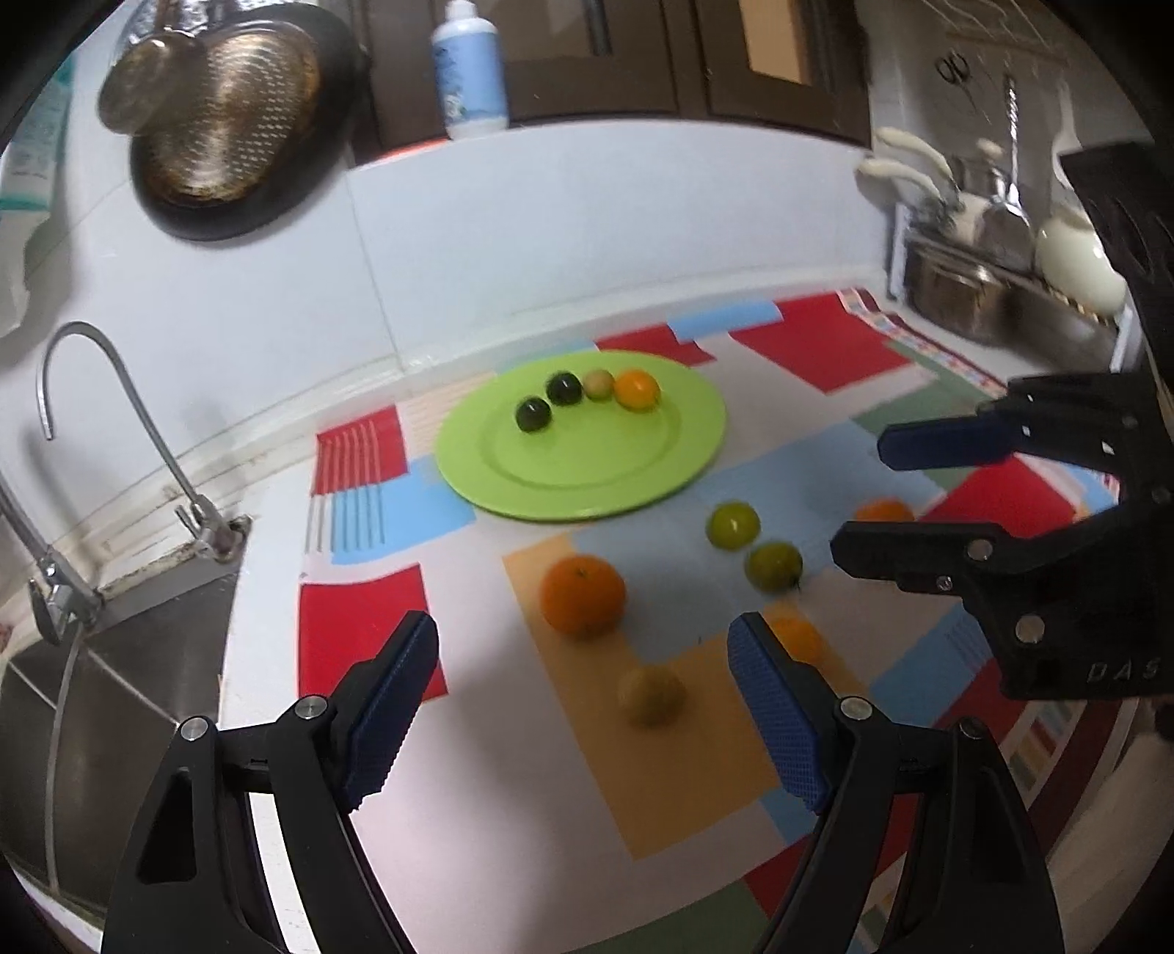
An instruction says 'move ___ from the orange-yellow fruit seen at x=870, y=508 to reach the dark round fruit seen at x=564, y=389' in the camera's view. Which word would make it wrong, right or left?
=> right
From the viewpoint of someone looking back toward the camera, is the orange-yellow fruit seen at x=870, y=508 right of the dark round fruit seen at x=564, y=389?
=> no
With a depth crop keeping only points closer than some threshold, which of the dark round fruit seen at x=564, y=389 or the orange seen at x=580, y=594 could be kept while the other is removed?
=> the orange
